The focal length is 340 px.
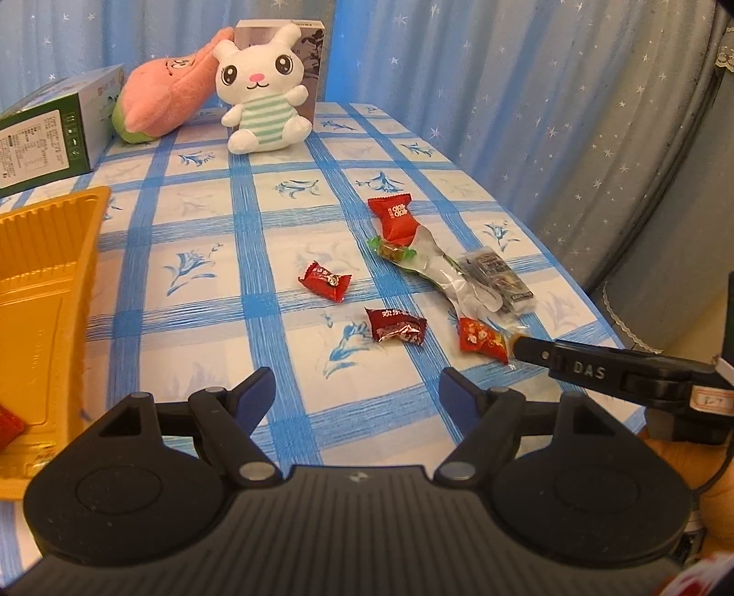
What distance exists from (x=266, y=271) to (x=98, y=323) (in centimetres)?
16.0

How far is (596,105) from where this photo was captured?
711 millimetres

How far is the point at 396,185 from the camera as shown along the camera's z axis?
0.43 m

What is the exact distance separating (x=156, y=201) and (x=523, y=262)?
439 millimetres

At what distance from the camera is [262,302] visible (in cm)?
27.5

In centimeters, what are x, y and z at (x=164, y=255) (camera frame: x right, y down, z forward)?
(-18.5, -3.4, 28.9)

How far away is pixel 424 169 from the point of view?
19.17 inches

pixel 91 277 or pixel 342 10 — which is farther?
pixel 342 10

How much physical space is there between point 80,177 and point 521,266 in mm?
613

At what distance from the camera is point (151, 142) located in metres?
0.45

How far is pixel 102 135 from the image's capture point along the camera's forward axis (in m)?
0.39

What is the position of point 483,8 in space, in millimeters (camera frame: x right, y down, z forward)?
(279, -625, 528)

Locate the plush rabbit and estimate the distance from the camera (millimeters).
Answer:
[264, 86], 383 millimeters

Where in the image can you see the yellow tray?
[41,293]

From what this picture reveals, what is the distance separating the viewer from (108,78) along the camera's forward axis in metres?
0.38

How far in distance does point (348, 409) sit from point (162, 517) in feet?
0.62

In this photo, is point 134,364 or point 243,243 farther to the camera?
point 243,243

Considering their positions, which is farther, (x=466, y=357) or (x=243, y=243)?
(x=243, y=243)

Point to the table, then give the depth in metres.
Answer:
[284, 220], 0.350 metres

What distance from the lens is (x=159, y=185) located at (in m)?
0.36
